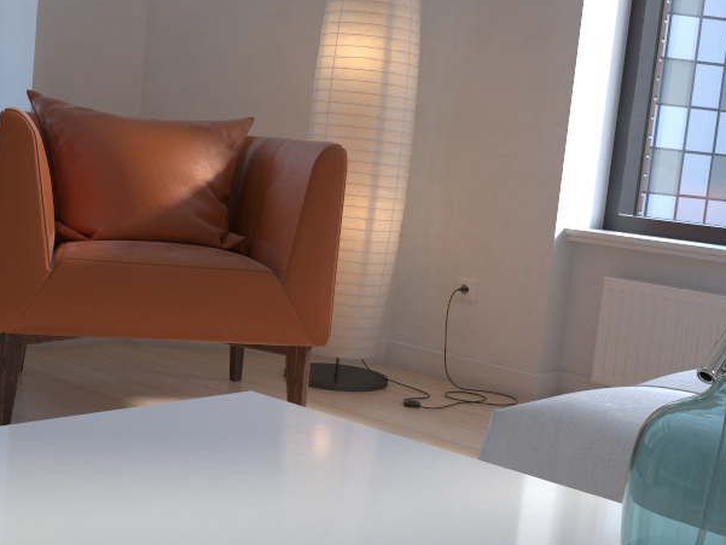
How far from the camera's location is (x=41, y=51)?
139 inches

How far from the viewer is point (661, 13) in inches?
151

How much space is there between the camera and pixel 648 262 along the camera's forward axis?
356 centimetres

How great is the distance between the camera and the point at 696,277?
3452 mm

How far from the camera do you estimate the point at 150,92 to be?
3.88m

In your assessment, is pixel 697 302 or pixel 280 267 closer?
pixel 280 267

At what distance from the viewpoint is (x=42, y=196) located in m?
2.57

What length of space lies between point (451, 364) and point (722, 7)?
61.3 inches

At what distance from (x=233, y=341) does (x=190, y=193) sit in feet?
1.57

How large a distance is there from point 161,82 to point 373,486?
306 centimetres

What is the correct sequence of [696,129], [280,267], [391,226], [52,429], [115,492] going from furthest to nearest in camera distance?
[696,129] → [391,226] → [280,267] → [52,429] → [115,492]

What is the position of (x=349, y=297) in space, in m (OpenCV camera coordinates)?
(-0.04, 0.08, 3.52)

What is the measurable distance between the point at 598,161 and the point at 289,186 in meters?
1.37

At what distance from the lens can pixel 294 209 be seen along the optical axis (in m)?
2.80

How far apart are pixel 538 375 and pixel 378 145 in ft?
3.12

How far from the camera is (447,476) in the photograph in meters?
1.10

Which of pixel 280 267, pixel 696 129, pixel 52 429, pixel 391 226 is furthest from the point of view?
pixel 696 129

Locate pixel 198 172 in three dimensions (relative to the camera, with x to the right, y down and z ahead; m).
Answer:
(-0.46, -0.28, 3.04)

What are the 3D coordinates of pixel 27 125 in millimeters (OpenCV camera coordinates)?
(-792, -347, 2532)

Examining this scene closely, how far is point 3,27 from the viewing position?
3627 millimetres

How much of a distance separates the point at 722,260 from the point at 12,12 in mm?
2446

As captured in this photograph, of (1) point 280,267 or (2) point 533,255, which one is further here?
(2) point 533,255

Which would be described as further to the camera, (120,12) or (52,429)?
(120,12)
